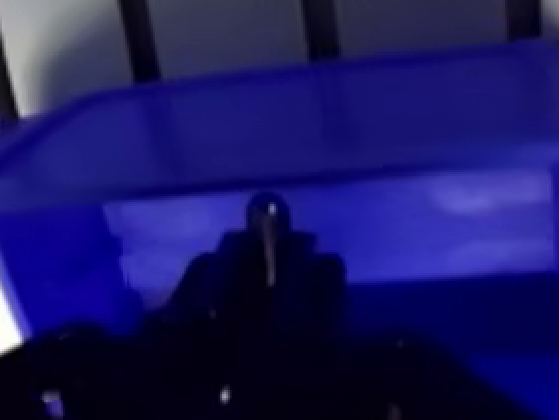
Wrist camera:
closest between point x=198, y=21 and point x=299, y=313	Point x=299, y=313.
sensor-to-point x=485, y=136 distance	12.2 centimeters.
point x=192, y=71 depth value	20.3 centimeters.
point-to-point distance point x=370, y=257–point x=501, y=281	3.7 centimeters.
